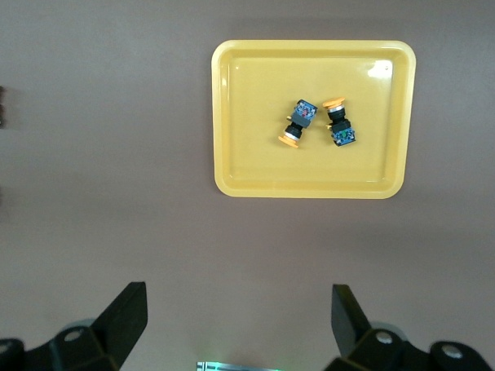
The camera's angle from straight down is 15°.
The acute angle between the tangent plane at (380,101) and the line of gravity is 89°.
